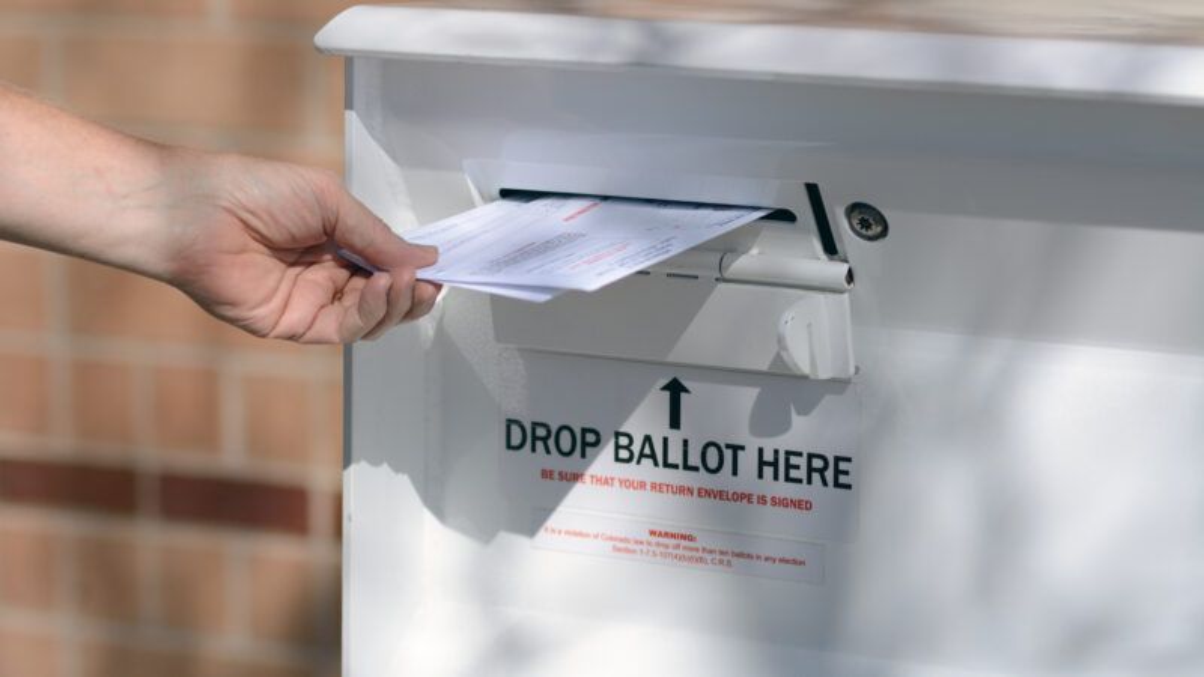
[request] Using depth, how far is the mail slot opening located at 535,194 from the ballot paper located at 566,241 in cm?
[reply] 10
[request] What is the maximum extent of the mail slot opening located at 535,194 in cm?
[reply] 18
